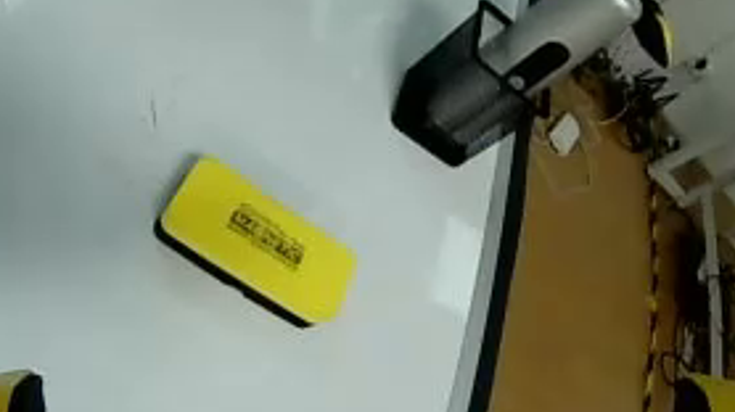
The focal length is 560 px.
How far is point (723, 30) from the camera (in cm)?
236.0
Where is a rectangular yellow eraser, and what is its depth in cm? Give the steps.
Position in the image: (255, 244)
Endpoints: (178, 193), (339, 299)
Apparent size = sqrt((339 - 178)**2 + (299 - 193)**2) = 193 px
True size ~ 10.6 cm
Depth = focal length * true size / apparent size = 560 * 10.6 / 193 = 30.8 cm
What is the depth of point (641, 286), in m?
2.01
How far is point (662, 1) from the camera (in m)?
2.38
